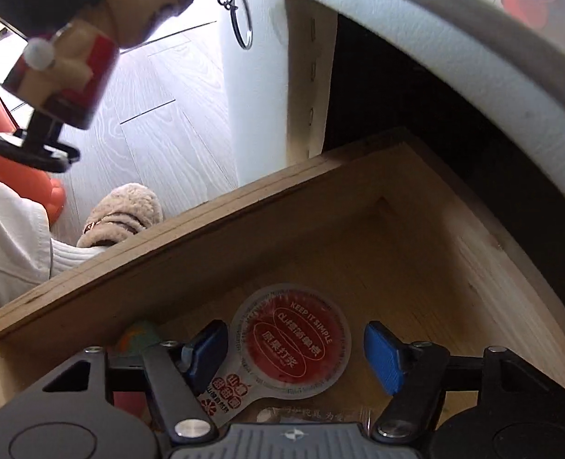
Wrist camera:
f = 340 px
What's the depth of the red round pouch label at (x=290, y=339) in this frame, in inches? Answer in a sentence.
The range from the camera to the red round pouch label at (x=290, y=339) is 6 inches.
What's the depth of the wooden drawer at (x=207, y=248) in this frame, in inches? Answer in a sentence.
The range from the camera to the wooden drawer at (x=207, y=248) is 6 inches.
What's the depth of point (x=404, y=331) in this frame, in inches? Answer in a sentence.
The range from the camera to point (x=404, y=331) is 6 inches.
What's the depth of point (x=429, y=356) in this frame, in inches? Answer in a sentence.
The range from the camera to point (x=429, y=356) is 3 inches.
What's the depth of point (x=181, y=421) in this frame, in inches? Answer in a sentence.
The range from the camera to point (x=181, y=421) is 2 inches.
